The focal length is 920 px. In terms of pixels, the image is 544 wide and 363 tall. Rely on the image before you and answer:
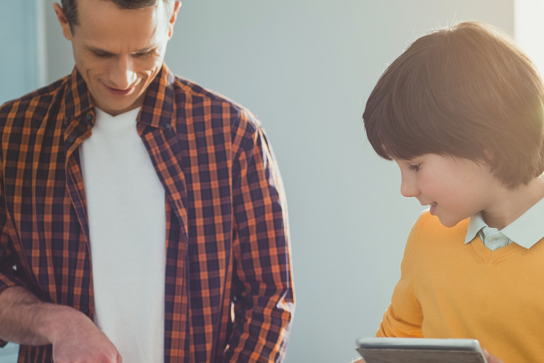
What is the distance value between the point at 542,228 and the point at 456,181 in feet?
0.43

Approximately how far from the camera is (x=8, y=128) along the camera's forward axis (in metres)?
1.83

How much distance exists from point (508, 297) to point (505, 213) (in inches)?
4.7

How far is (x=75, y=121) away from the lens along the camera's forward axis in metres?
1.80

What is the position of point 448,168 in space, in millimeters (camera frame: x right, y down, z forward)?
(235, -18, 1221)

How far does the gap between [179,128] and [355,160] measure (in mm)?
1671

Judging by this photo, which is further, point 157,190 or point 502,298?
point 157,190

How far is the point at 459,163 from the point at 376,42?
216cm

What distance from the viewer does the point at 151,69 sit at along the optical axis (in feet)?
5.62

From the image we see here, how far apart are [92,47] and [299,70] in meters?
1.94

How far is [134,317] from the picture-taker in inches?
68.5

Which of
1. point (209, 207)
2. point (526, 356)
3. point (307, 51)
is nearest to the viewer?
point (526, 356)

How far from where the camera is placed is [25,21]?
13.3 ft

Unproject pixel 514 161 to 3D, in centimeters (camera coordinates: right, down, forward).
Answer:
(32, -3, 122)

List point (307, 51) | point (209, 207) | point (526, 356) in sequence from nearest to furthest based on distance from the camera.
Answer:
point (526, 356)
point (209, 207)
point (307, 51)

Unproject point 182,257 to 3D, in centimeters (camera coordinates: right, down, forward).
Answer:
(-17, 15, 175)

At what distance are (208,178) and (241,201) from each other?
3.1 inches

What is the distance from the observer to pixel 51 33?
448 cm

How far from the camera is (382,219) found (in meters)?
3.31

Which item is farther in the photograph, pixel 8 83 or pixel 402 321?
pixel 8 83

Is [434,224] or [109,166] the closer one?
[434,224]

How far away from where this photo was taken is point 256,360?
1.70 meters

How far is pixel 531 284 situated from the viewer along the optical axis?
3.95ft
